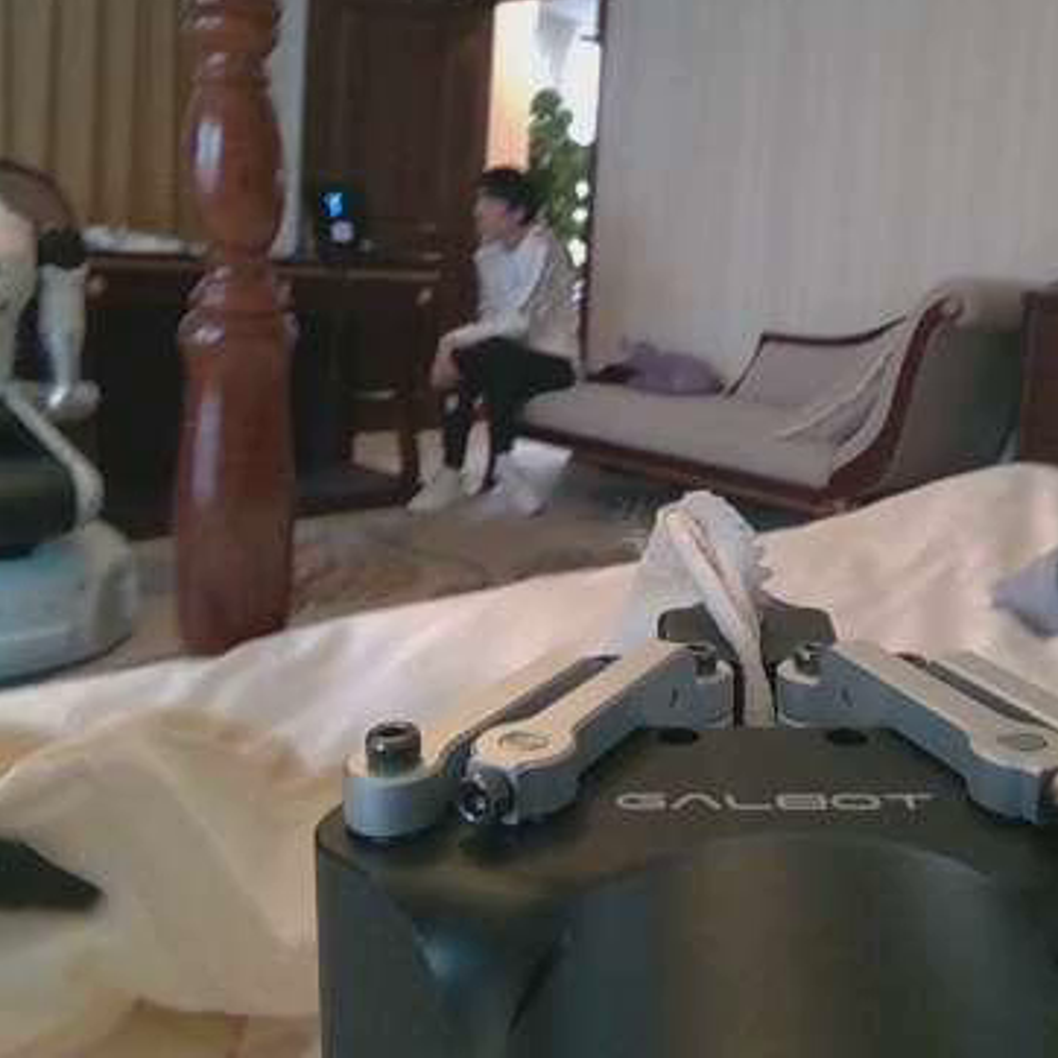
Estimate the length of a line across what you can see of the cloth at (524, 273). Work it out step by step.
True size ≈ 39.9 cm
Edges: (514, 338), (533, 226)
Size in pixels = √((533 - 514)² + (338 - 226)²) = 114 px
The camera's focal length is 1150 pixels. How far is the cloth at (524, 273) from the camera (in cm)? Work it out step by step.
Distance from the camera = focal length × true size / size in pixels = 1150 × 39.9 / 114 = 402.5 cm
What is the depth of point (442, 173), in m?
5.417
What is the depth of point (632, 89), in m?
4.762
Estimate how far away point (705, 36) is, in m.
4.494
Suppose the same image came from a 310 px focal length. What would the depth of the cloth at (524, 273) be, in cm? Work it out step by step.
Distance from the camera = focal length × true size / size in pixels = 310 × 39.9 / 114 = 108.5 cm
